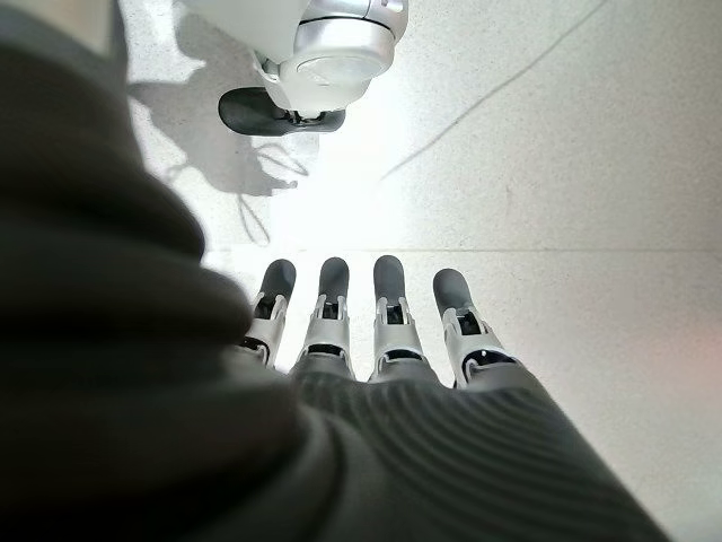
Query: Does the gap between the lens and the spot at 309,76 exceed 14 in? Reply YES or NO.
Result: NO.
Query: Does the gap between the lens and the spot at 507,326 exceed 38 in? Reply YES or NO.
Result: NO.
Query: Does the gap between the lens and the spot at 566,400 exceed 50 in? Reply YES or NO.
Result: NO.
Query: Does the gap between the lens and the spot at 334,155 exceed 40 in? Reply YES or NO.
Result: NO.
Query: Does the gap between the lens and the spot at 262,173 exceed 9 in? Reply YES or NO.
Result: YES.
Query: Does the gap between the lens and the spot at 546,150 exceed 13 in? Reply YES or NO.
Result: YES.
